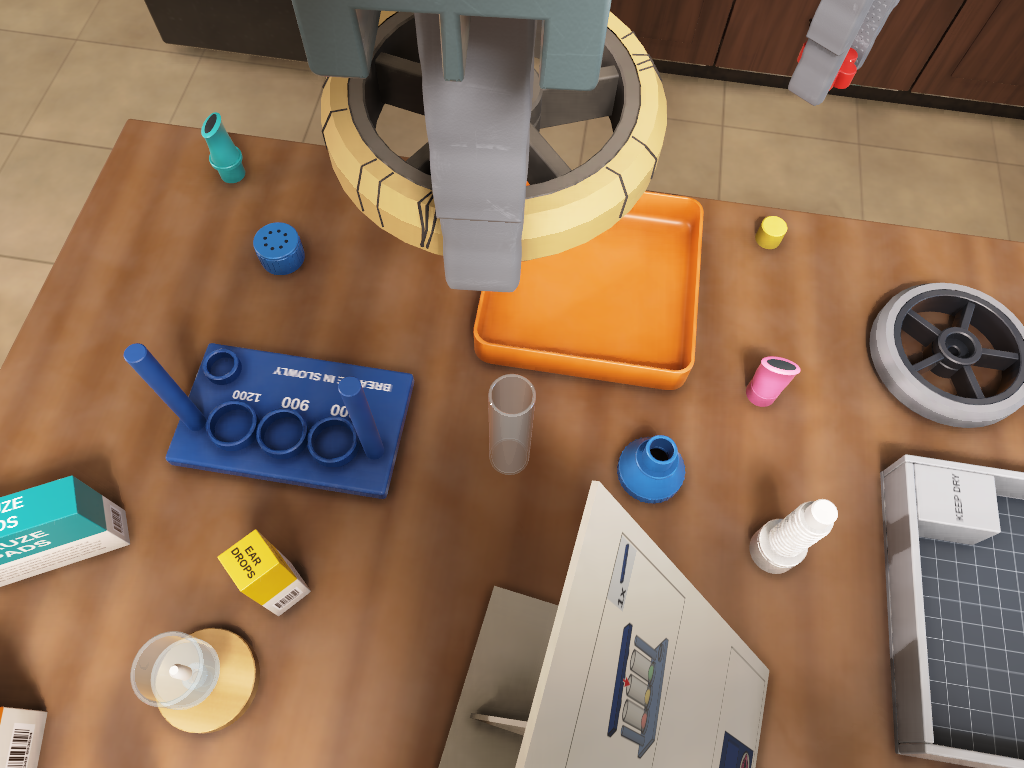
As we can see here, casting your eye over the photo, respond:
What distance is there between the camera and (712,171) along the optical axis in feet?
5.977

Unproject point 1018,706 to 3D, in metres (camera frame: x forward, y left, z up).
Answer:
(0.508, -0.334, -0.213)

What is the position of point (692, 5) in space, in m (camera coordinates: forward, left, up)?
(1.699, -0.398, 0.836)

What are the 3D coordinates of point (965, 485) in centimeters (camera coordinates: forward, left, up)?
(53.8, -31.7, -7.1)

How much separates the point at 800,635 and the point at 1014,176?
1.773 metres

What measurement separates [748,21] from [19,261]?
5.538 ft

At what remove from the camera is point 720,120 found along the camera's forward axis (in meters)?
1.893

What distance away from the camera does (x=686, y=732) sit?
1.254 feet

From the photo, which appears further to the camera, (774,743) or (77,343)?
(77,343)

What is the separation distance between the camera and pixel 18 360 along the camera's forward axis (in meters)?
0.610

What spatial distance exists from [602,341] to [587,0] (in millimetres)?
519

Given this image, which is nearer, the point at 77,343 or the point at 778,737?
the point at 778,737

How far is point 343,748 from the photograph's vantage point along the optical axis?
49.4cm

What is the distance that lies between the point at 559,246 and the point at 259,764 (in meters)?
0.408

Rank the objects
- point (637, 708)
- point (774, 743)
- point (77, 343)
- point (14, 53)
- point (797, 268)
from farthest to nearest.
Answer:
point (14, 53)
point (797, 268)
point (77, 343)
point (774, 743)
point (637, 708)

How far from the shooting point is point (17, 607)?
528mm

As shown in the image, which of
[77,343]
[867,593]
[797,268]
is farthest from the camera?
[797,268]

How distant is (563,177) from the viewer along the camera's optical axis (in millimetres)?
255

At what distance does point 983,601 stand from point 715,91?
5.467ft

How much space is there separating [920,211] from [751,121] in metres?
0.448

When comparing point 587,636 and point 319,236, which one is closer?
point 587,636

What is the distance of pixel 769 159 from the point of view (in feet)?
6.042

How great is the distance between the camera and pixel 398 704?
506 mm
